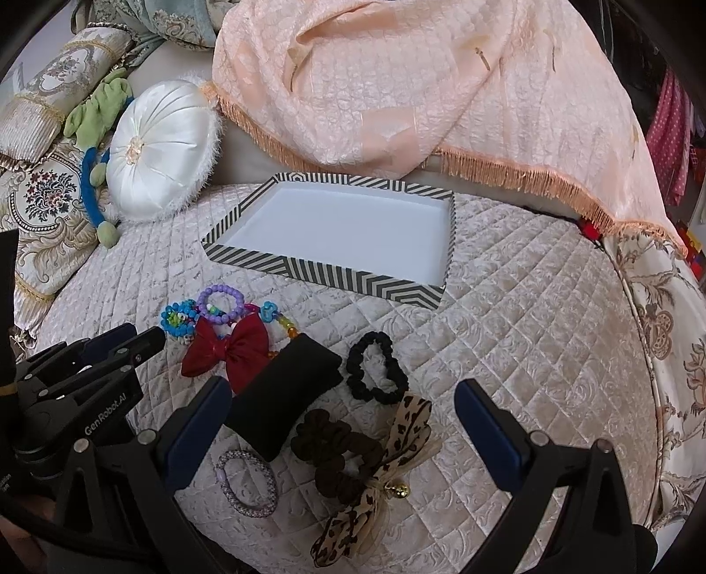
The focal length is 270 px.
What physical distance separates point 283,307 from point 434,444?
0.703 feet

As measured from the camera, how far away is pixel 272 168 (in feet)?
1.850

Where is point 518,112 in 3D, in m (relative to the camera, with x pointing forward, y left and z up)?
(0.302, -0.305, 0.326)

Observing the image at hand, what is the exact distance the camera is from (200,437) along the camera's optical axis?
0.078 m

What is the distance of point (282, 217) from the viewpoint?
1.402 feet

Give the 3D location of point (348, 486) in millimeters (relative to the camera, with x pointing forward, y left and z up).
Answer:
(160, -5, -131)

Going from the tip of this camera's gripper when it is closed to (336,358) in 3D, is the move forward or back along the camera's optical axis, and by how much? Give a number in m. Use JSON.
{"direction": "forward", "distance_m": 0.102}

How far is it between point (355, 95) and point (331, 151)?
12.6 cm

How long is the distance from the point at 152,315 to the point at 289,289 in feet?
0.680

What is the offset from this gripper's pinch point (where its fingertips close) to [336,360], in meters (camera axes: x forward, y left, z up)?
(0.100, 0.005, -0.014)

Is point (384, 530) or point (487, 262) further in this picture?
point (487, 262)

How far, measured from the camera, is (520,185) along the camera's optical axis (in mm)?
381

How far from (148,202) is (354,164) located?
45.4 cm

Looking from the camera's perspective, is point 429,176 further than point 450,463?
Yes

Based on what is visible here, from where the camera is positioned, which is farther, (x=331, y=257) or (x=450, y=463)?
(x=331, y=257)

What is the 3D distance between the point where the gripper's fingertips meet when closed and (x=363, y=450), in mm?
85

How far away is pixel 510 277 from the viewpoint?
12.04 inches

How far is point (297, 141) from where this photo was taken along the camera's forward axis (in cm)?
43.4

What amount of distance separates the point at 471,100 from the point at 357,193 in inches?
10.84

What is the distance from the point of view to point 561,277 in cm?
29.6

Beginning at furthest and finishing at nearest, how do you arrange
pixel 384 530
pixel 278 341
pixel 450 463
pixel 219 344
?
1. pixel 278 341
2. pixel 219 344
3. pixel 450 463
4. pixel 384 530

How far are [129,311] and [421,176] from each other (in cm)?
55.7

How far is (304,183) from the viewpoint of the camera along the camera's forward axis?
47.3cm

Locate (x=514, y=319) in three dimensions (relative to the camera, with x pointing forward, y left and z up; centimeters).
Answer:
(26.5, -20.0, -2.0)

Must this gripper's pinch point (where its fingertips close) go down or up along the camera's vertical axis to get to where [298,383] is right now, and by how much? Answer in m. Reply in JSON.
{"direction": "down", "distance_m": 0.029}

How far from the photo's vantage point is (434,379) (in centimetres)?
23.2

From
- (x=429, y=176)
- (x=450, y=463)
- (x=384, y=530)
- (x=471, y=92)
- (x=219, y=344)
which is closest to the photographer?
(x=384, y=530)
